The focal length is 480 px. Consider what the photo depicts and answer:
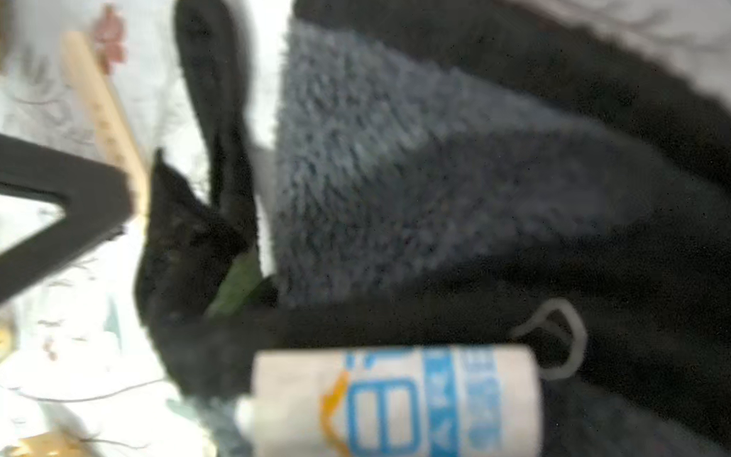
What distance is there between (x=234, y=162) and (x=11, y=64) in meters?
0.12

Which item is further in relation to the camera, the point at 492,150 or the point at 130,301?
the point at 130,301

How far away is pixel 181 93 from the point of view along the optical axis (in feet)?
0.44

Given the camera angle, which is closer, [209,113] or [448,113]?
[448,113]

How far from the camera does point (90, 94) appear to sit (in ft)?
0.51

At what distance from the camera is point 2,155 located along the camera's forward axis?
0.12 metres

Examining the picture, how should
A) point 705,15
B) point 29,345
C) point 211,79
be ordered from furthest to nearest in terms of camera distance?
point 29,345 → point 211,79 → point 705,15

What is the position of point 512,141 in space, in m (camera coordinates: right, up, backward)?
(0.024, 0.013, -0.077)

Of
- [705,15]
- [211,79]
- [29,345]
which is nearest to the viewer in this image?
[705,15]

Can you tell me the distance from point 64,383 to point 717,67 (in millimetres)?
235

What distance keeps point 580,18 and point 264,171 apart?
2.95 inches

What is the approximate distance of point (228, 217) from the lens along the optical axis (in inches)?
4.51

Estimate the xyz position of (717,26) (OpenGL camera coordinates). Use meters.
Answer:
(0.051, 0.027, -0.068)

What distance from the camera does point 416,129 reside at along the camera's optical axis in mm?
82

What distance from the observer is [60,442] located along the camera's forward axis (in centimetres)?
20.0

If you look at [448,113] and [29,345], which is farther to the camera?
[29,345]

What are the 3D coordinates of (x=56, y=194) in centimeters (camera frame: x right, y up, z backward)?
(-8.1, 0.8, -13.2)

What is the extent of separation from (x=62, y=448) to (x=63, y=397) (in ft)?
0.06

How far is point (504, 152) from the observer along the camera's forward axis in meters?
0.08

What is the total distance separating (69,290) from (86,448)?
6.5 centimetres

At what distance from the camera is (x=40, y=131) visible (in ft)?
0.59

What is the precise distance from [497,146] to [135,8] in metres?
0.11

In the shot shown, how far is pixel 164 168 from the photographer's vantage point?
0.444 ft
